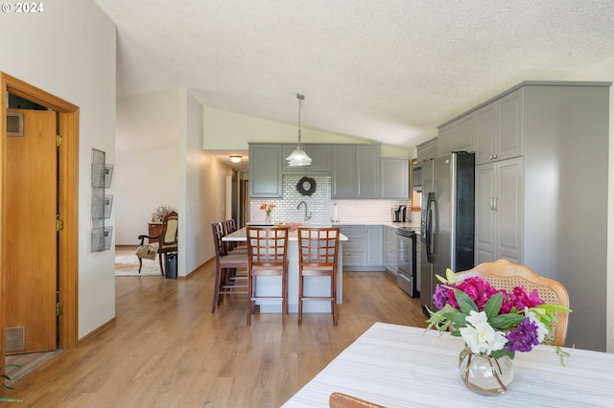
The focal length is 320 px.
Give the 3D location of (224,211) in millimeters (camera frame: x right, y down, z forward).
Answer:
(-2118, 184, 8078)

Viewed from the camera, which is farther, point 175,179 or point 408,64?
point 175,179

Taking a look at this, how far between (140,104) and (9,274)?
3658 mm

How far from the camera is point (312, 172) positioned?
5969mm

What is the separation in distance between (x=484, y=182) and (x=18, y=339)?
4.16 meters

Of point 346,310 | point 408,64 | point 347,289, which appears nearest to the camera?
point 408,64

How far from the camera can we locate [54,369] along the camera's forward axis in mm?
2357

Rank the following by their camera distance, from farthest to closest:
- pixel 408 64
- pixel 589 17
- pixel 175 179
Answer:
1. pixel 175 179
2. pixel 408 64
3. pixel 589 17

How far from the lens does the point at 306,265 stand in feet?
10.9

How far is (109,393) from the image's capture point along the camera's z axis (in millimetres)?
2068

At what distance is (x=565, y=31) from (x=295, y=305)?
3342 mm

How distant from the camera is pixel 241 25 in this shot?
9.59 ft

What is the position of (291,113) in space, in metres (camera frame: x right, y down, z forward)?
(-0.27, -1.54, 5.37)

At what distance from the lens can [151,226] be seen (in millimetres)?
7707

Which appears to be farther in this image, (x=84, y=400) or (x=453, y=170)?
(x=453, y=170)

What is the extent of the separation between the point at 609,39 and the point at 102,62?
4.15 meters

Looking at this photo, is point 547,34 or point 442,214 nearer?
point 547,34

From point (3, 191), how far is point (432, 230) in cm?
358

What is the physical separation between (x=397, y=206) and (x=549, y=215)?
3916 millimetres

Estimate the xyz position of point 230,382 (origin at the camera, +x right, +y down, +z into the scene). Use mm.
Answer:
(-531, 1246, 2203)

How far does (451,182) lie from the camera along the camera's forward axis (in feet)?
10.00

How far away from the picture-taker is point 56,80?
2.46 meters

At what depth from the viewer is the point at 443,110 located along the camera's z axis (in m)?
3.90
